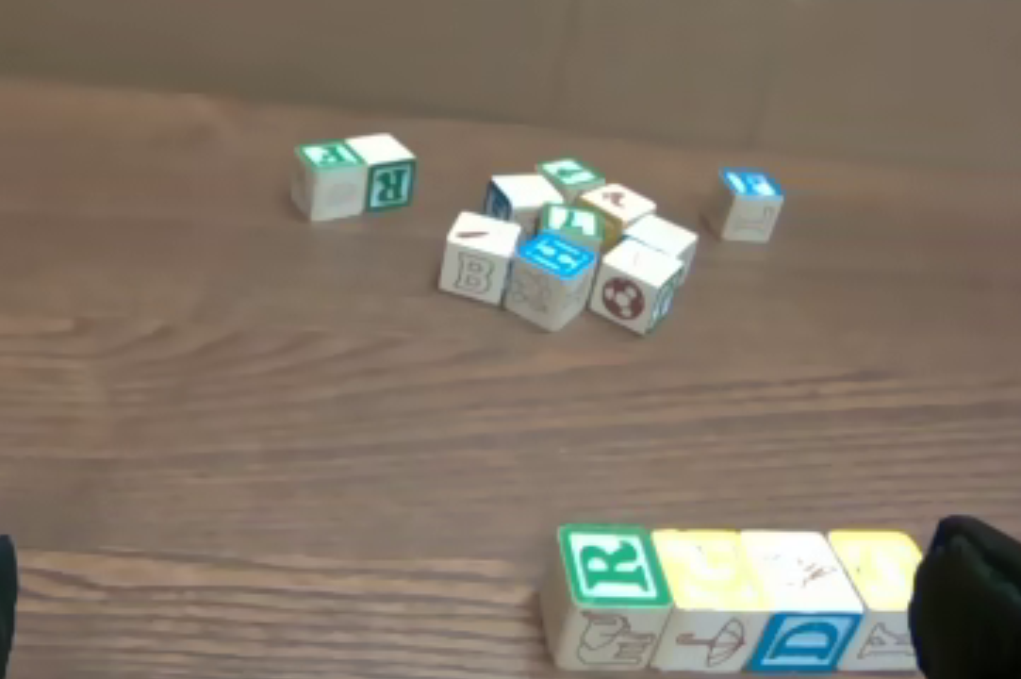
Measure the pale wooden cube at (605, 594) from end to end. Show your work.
Real span: about 4.1 cm
Edges: (605, 527), (605, 669)
Apparent span = 669 - 527 = 142 px
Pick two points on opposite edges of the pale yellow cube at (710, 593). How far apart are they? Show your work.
Real span: about 4.1 cm
Edges: (709, 672), (712, 533)
Apparent span = sqrt((712 - 709)^2 + (672 - 533)^2) = 139 px
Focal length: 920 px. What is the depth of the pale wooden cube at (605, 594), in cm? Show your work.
Depth = focal length * real span / apparent span = 920 * 4.1 / 142 = 26.6 cm
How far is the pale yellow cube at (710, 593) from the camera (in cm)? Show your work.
Depth = focal length * real span / apparent span = 920 * 4.1 / 139 = 27.1 cm
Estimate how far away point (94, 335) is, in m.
0.381
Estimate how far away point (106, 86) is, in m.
0.601
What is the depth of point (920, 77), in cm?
62.8
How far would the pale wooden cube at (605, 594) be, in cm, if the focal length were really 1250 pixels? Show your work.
Depth = focal length * real span / apparent span = 1250 * 4.1 / 142 = 36.1 cm
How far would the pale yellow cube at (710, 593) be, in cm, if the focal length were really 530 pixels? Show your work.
Depth = focal length * real span / apparent span = 530 * 4.1 / 139 = 15.6 cm
